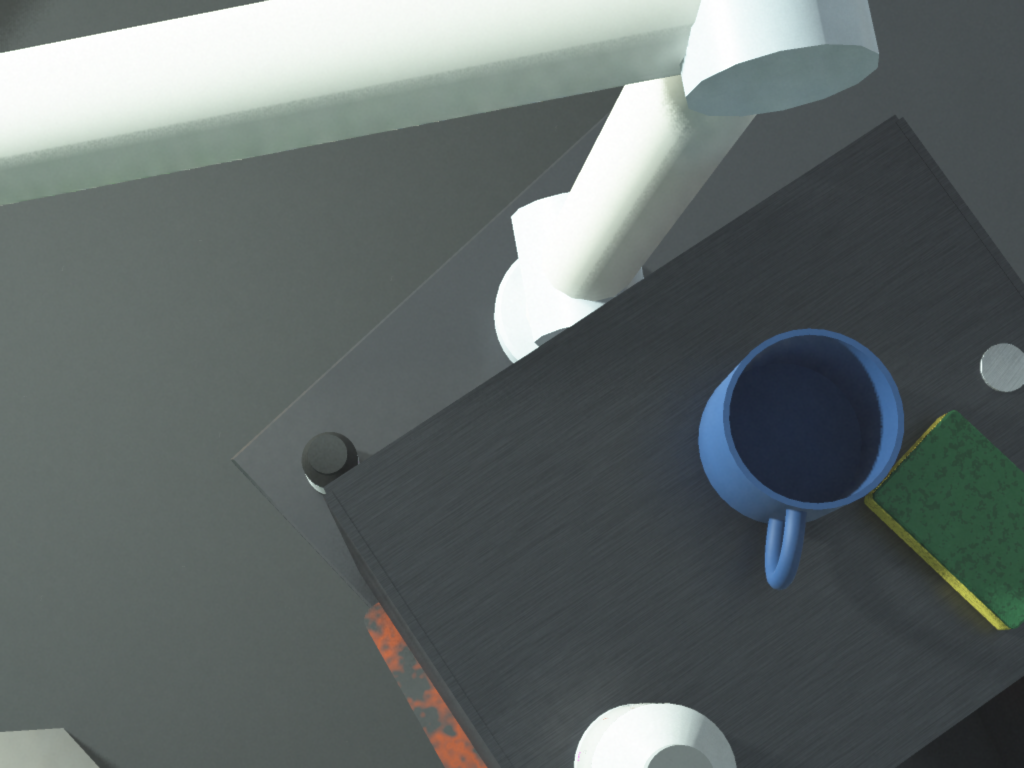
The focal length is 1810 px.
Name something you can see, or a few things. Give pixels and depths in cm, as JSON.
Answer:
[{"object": "coin", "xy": [1003, 367], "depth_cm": 95.1}, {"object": "sponge", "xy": [961, 515], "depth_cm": 91.3}]

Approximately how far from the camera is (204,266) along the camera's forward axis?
214.2 cm

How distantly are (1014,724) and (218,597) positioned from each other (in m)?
0.998

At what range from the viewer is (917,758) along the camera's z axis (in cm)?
146.1

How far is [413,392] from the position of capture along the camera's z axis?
4.898 feet

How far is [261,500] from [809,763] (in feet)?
4.151

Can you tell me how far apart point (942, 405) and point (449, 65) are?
1.083 feet

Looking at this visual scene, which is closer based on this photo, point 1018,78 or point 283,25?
point 283,25

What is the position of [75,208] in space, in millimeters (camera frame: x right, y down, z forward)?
(-518, -208, 2147)

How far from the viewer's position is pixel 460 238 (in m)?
2.163

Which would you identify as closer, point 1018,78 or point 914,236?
point 914,236

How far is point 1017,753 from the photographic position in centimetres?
141.1

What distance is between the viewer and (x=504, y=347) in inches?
58.47

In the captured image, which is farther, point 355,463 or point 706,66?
point 355,463

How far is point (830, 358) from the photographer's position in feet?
2.983

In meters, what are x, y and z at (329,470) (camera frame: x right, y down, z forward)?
(-0.139, 0.066, 1.376)

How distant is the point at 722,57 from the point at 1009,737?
81.0 cm

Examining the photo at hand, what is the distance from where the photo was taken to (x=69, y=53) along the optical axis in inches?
32.11
